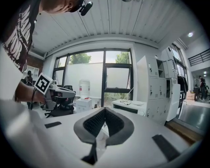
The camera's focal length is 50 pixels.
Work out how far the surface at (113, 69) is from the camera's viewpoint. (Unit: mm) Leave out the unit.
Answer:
1671
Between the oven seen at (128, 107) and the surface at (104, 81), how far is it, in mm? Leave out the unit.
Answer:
1127
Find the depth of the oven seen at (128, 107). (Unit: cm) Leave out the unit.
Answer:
48.1
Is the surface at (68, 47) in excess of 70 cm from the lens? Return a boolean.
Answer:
True
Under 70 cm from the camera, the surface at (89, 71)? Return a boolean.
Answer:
False
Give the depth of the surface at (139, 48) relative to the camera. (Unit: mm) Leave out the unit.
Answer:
1225
